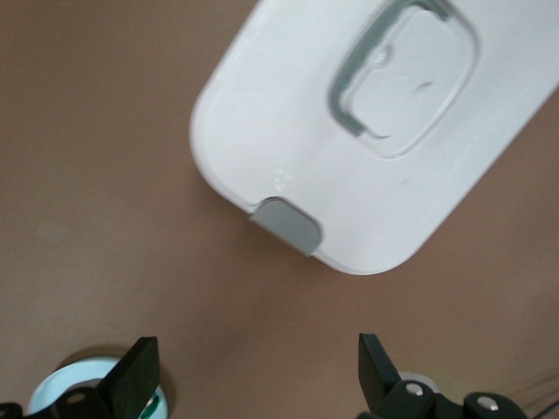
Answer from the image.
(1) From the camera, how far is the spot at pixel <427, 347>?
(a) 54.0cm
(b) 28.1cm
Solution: (a) 54.0cm
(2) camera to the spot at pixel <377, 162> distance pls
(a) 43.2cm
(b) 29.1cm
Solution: (b) 29.1cm
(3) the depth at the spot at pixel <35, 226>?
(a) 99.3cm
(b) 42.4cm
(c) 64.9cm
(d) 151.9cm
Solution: (b) 42.4cm
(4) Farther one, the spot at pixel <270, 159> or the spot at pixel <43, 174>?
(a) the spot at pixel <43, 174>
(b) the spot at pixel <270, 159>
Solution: (a) the spot at pixel <43, 174>
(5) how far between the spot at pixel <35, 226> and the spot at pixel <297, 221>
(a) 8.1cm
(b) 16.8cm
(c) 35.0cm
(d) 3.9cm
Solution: (c) 35.0cm
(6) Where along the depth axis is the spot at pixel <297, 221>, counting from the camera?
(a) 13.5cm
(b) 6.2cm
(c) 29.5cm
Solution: (c) 29.5cm
